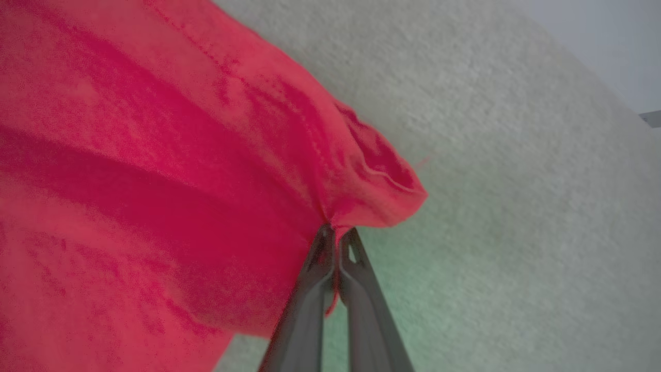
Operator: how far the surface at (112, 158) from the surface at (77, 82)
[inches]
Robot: Just about 1.3 inches.
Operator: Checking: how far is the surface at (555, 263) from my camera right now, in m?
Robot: Looks like 0.145 meters.
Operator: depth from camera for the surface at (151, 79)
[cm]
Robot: 9.8 centimeters.
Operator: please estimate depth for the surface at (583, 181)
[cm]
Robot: Its depth is about 14.7 centimeters.
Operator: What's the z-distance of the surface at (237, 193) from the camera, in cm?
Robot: It's 10.0 centimeters away.
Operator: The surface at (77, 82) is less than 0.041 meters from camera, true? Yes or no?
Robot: no
